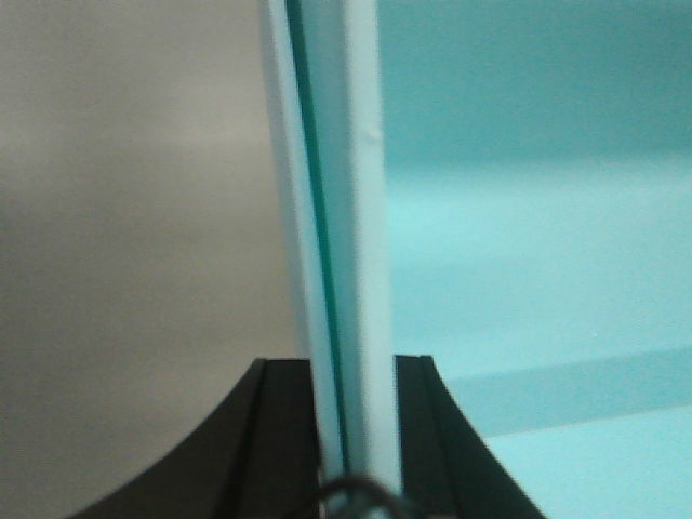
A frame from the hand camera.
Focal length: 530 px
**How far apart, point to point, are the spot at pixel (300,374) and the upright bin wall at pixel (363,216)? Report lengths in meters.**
Around 0.037 metres.

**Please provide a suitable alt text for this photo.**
A blurry close-up shows a pale turquoise upright wall between dark gripper fingers, with a greyish surface to the left and a turquoise surface to the right.

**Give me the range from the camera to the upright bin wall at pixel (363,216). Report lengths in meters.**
Around 0.077 metres.

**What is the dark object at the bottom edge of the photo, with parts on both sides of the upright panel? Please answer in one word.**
Gripper

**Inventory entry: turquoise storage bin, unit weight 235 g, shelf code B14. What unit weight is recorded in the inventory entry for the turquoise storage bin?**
235 g

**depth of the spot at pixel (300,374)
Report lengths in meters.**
Around 0.099 metres.

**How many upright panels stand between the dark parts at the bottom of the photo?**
There is one upright panel between the dark parts.

